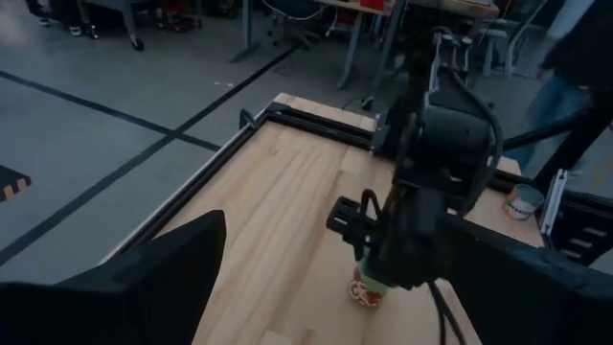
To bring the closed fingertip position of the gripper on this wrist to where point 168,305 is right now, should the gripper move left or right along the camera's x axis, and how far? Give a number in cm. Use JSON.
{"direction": "left", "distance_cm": 4.2}

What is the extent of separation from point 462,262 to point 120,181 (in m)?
2.100

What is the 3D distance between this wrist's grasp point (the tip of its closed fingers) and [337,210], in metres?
0.327

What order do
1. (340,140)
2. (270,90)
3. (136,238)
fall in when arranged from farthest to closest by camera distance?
1. (270,90)
2. (340,140)
3. (136,238)

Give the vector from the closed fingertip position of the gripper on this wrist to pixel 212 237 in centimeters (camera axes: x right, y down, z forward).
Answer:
(-3.9, -0.1, -1.7)

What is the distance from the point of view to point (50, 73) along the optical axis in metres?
2.701

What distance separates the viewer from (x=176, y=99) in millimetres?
2638

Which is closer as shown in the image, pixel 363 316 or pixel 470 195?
pixel 470 195

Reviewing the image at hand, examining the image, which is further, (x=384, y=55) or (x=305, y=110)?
(x=384, y=55)

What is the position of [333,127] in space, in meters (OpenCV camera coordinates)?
(0.073, -0.138, 0.900)

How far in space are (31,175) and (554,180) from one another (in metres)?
2.420

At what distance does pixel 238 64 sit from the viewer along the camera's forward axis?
336.3 cm

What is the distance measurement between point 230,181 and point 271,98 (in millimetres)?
2317

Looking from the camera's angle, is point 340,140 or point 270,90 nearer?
point 340,140

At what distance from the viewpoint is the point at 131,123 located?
2309 mm

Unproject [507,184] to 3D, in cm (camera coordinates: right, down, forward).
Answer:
(51.3, 2.3, 79.5)

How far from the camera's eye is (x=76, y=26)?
3.428 meters

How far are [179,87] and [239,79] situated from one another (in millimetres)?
590

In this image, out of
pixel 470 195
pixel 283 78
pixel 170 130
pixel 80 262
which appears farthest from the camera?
pixel 283 78

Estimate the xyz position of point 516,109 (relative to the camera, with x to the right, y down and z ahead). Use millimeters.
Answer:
(2243, -710, 3312)

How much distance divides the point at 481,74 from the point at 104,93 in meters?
3.556

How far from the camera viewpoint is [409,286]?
1.127 feet

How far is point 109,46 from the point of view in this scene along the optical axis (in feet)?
10.884

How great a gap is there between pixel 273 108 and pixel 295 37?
145.17 inches

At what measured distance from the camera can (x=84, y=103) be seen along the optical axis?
2.428 meters

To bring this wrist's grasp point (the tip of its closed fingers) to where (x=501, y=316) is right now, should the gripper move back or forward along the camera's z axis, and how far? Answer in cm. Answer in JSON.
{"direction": "back", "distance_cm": 3.2}

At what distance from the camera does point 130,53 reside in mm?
3239
